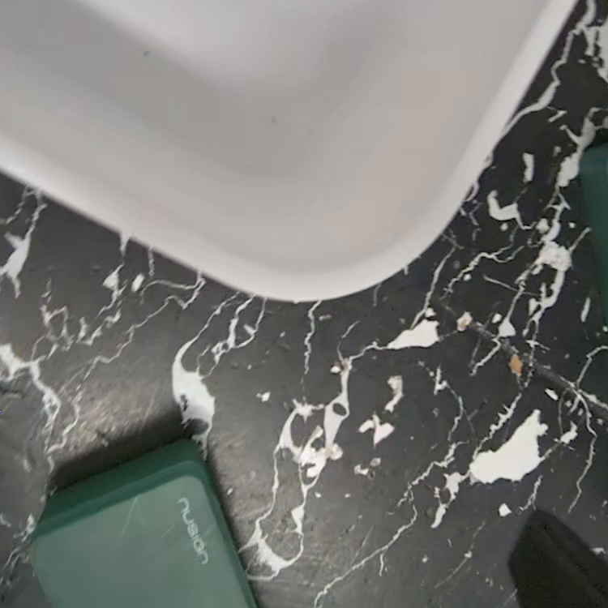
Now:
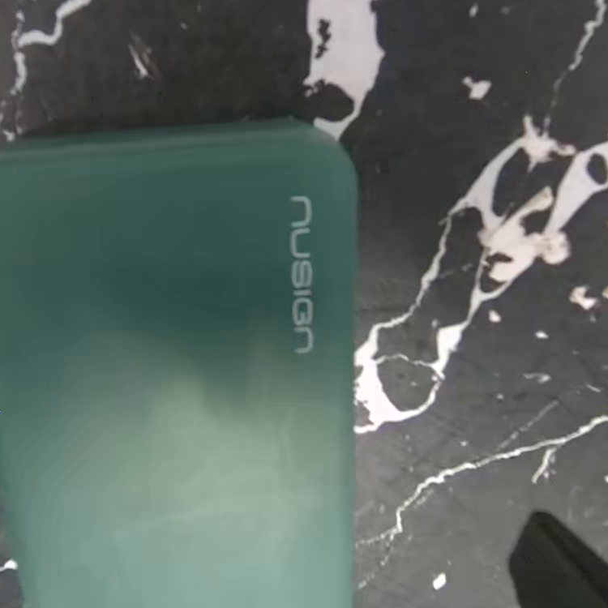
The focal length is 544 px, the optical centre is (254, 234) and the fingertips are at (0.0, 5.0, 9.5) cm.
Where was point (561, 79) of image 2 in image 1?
[303, 379]
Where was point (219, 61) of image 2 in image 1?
[140, 428]
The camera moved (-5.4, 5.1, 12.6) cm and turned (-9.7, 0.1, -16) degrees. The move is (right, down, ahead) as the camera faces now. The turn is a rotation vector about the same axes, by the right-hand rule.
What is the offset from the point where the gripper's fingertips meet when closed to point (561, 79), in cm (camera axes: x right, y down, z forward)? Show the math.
In image 1: (303, 379)
Lens distortion: small
Corrected for the turn = (303, 379) rotated by (9.7, -0.1, 16) degrees = (273, 292)
Parallax in x = 273 - 561 = -288 px
Pixels from centre = 273 - 254 = 19 px
Depth = (focal length · move right - pixels from centre · move ahead) / parallax = (544 · (-5.4) - 19 · 12.6) / (-288) = (-2937.6 - 239.4) / (-288) = -3177 / (-288) = 11.0 cm
Right of the camera ≈ 6.2 cm
Down from the camera ≈ -2.9 cm
From the fingertips = (right, down, depth) - fingertips = (6.2, -2.9, 11.0) - (0.0, 5.0, 9.5) = (6.2, -7.9, 1.5) cm
Between the fingers? no
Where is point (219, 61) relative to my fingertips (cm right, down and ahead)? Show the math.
In image 1: (140, 428)
Lens distortion: small, but non-square pixels can throw off triangulation
Depth ≈ 10.4 cm
Right of the camera ≈ -0.7 cm
Down from the camera ≈ -3.1 cm
From the fingertips = (right, down, depth) - fingertips = (-0.7, -3.1, 10.4) - (0.0, 5.0, 9.5) = (-0.7, -8.1, 0.9) cm
Between the fingers? no
